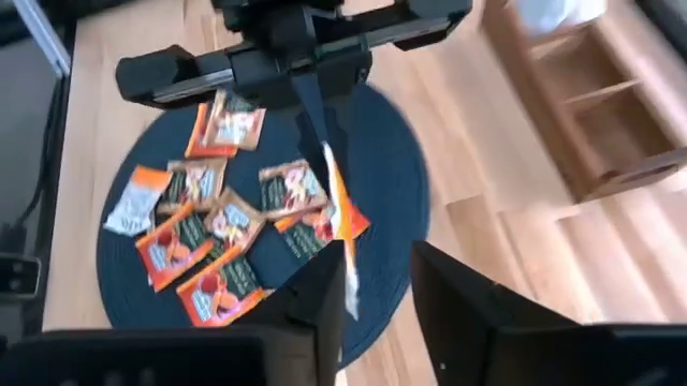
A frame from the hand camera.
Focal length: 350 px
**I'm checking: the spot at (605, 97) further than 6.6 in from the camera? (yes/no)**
Yes

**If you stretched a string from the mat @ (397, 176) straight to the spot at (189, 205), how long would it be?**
9.1 in

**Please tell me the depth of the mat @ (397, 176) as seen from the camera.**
14.2 in

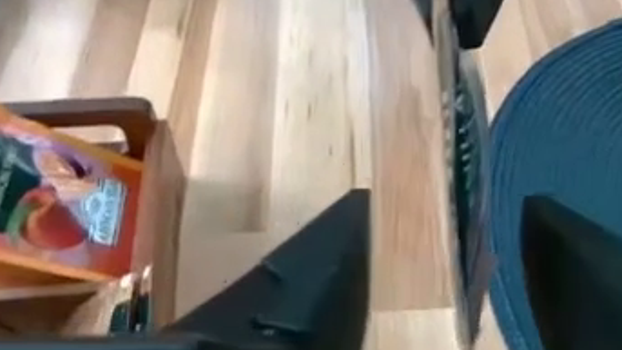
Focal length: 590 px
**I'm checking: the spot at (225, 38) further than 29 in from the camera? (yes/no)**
No

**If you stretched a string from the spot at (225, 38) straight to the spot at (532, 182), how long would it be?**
8.5 in

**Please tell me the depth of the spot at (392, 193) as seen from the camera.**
12.7 in

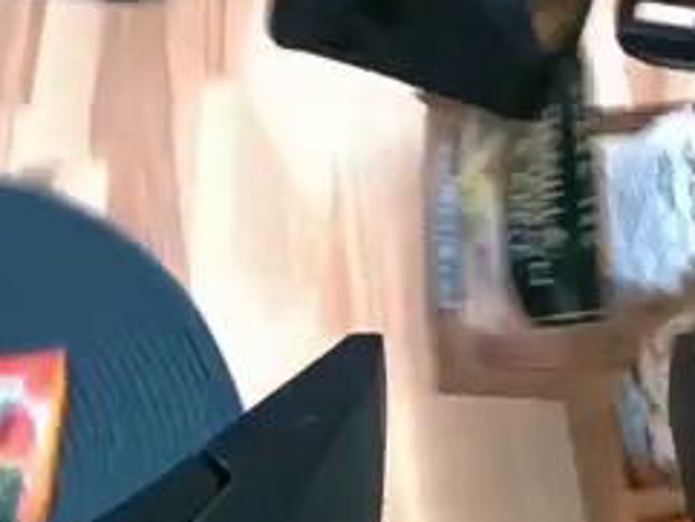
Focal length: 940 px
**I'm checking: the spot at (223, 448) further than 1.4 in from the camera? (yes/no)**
Yes

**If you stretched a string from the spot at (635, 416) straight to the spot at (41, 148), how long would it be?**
12.5 in

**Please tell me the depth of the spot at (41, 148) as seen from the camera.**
19.0 in

